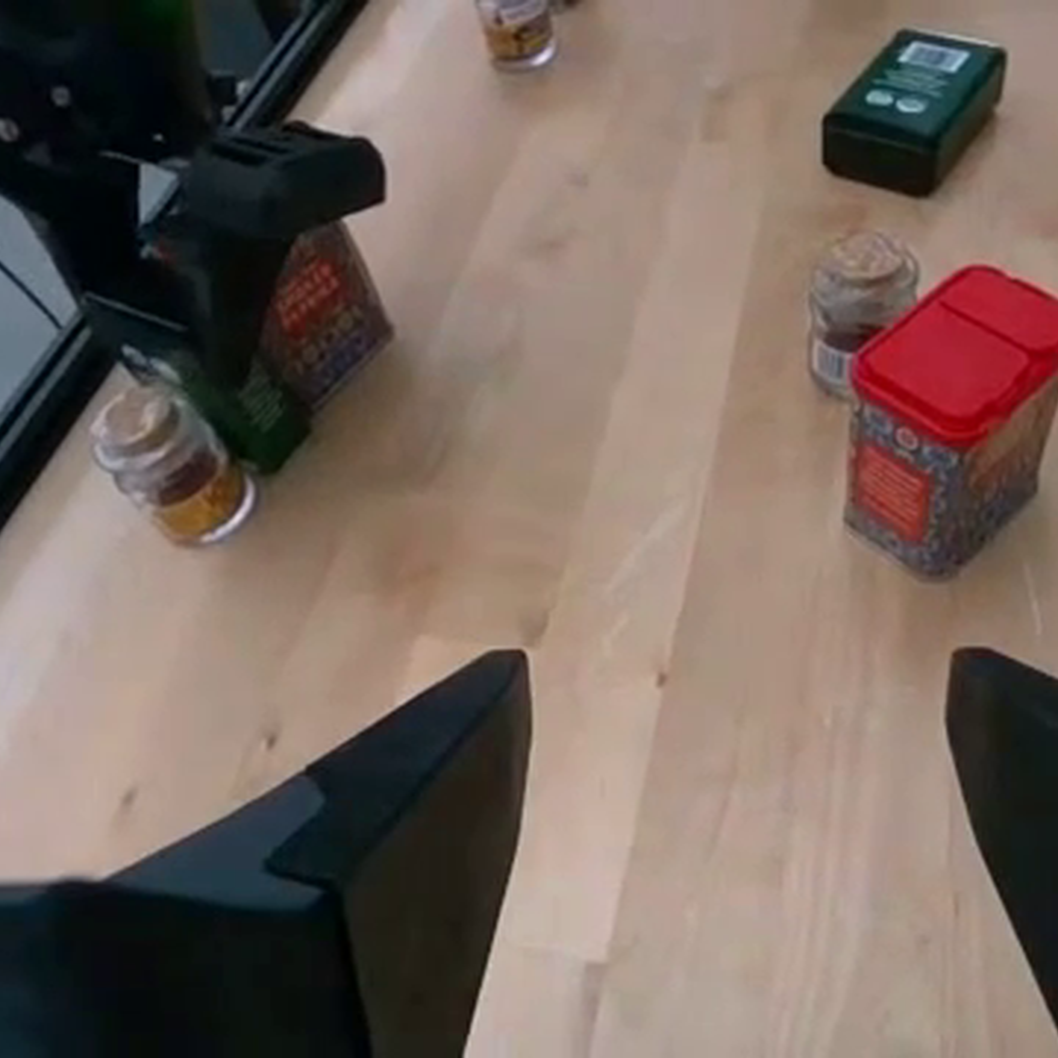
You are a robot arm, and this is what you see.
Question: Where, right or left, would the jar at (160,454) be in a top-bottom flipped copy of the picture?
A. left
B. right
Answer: A.

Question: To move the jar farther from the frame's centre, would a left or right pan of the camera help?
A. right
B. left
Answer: A.

